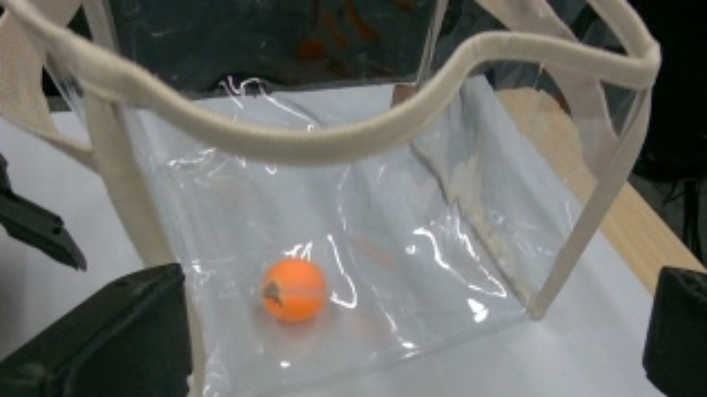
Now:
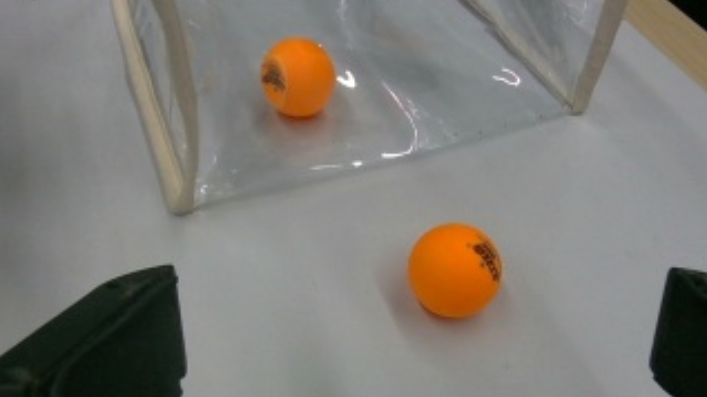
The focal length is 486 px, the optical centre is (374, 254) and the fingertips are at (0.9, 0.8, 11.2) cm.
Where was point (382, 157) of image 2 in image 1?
[362, 362]
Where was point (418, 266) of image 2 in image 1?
out of view
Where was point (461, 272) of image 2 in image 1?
out of view
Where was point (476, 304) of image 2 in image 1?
out of view
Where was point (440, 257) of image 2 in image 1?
out of view
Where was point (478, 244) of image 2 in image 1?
out of view
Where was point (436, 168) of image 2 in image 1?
[408, 374]
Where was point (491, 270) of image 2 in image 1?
out of view
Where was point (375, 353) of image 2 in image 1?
out of view
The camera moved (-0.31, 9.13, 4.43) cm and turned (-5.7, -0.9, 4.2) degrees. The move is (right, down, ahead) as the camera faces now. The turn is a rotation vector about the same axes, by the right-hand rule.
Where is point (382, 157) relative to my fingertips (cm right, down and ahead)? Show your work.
Same point in image 1: (362, 362)
Lens distortion: small
Corrected for the turn = (362, 362) rotated by (5.7, 0.9, -4.2) degrees = (376, 313)
Shift in y = 313 - 157 = 156 px
Pixels from centre = 313 - 254 = 59 px
Depth = (focal length × move down - pixels from centre × move ahead) / shift = (486 × 9.13 - 59 × 4.43) / 156 = (4437.18 - 261.37) / 156 = 4175.81 / 156 = 26.8 cm
Right of the camera = (x - centre x) × depth / focal length = (382 - 374) × 26.8 / 486 = 0.4 cm
Down from the camera = (y - centre y) × depth / focal length = (157 - 254) × 26.8 / 486 = -5.3 cm
From the fingertips = (right, down, depth) - fingertips = (0.4, -5.3, 26.8) - (0.9, 0.8, 11.2) = (-0.5, -6.1, 15.6) cm
Would the fingertips close on that exact spot? no
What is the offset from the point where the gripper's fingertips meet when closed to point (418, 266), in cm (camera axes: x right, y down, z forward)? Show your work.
Same point in image 1: out of view, so can't triangulate
Depth by eye ≈ 20.0 cm
Right of the camera = (x - centre x) × depth / focal length = (418 - 374) × 20.0 / 486 = 1.8 cm
Down from the camera = (y - centre y) × depth / focal length = (266 - 254) × 20.0 / 486 = 0.5 cm
From the fingertips = (right, down, depth) - fingertips = (1.8, 0.5, 20.0) - (0.9, 0.8, 11.2) = (0.9, -0.3, 8.8) cm
Would the fingertips close on that exact spot? no
